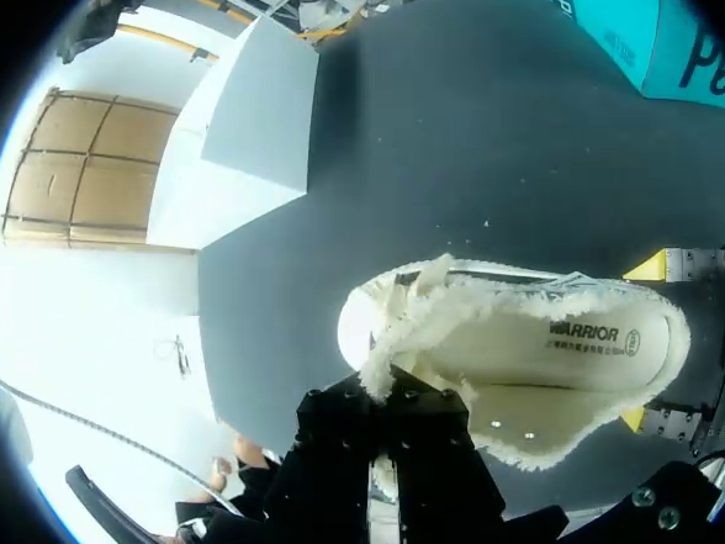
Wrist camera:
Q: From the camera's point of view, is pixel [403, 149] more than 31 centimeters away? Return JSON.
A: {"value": false}
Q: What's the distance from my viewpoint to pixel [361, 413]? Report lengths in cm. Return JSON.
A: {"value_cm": 7.5}
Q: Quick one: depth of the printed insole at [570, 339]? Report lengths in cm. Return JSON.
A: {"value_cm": 12.3}
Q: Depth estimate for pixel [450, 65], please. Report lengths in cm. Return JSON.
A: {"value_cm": 19.9}
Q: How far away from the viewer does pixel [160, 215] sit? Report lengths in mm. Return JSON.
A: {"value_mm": 285}
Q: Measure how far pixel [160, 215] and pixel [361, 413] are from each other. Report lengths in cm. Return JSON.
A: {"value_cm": 37.9}
